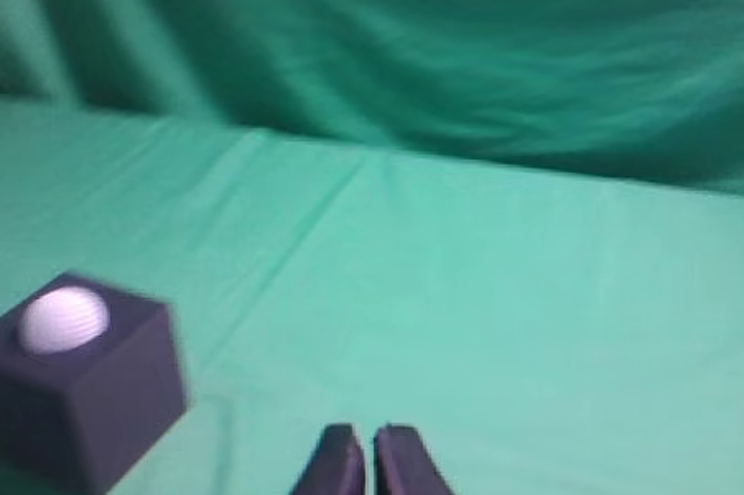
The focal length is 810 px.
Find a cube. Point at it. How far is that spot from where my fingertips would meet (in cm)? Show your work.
Where the fingertips would meet: pixel (361, 417), depth ≈ 12.1 cm
Cube: pixel (79, 385), depth ≈ 40.6 cm
Forward = object depth − fingertip depth = 40.6 − 12.1 = 28.5 cm
Right of the fingertips ≈ -14.4 cm
Down from the fingertips ≈ 4.3 cm
Distance = √(forward² + right² + down²) = √(28.5² + (-14.4)² + 4.3²) = 32.2 cm
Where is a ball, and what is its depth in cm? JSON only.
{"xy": [63, 323], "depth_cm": 43.1}
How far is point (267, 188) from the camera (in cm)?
73.4
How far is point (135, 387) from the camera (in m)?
0.446
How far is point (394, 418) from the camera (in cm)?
48.8
